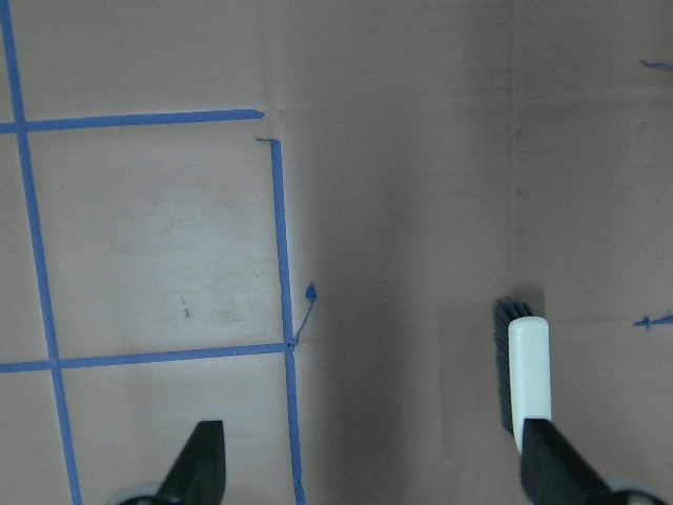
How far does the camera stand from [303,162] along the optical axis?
0.487m

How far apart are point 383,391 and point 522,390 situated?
0.141 meters

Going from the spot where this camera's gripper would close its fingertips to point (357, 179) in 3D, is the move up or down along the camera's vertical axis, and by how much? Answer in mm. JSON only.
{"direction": "up", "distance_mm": 133}

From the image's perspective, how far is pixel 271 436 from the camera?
52.8cm

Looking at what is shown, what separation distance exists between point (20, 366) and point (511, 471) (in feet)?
1.775

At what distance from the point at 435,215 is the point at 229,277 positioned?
221 millimetres

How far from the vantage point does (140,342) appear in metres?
0.505

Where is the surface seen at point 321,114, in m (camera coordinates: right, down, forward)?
(-0.018, -0.139, 0.481)

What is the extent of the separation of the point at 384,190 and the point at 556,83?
203mm

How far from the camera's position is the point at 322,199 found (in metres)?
0.493

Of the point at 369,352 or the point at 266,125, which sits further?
the point at 369,352

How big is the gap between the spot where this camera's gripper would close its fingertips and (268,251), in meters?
0.353

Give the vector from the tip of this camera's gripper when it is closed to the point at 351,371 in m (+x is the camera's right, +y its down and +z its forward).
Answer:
(0.001, 0.068, 0.362)

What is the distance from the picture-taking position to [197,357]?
1.674 ft

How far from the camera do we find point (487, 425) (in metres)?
0.540

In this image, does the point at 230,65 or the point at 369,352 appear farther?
the point at 369,352

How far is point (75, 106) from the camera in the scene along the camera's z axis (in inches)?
18.41

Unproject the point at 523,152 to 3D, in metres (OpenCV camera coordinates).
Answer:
(0.187, -0.105, 0.497)

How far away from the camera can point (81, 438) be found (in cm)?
51.6

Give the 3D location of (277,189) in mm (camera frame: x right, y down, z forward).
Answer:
(-62, -65, 490)

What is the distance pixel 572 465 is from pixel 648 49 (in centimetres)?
51.8

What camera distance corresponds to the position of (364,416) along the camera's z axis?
53.0 cm

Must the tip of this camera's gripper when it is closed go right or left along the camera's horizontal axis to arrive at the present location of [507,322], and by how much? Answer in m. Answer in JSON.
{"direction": "right", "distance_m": 0.160}

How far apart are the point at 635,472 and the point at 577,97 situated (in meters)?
0.427
